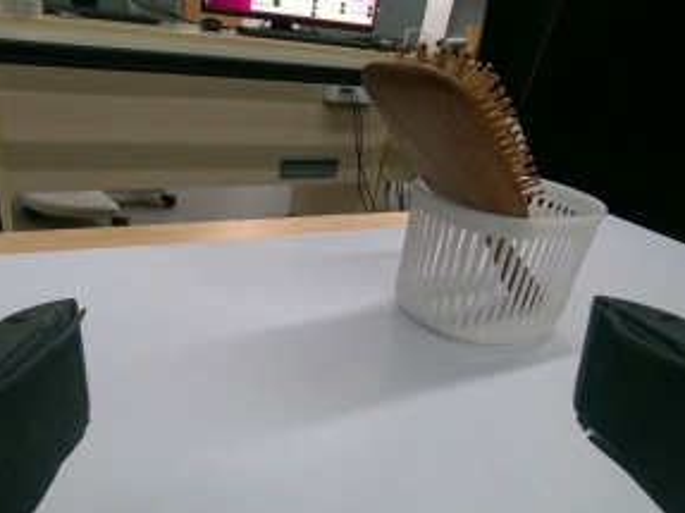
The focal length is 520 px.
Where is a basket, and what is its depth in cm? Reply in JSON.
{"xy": [490, 266], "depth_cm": 32.2}
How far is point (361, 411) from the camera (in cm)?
28.2
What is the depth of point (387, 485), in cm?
23.7
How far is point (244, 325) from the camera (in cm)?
34.7
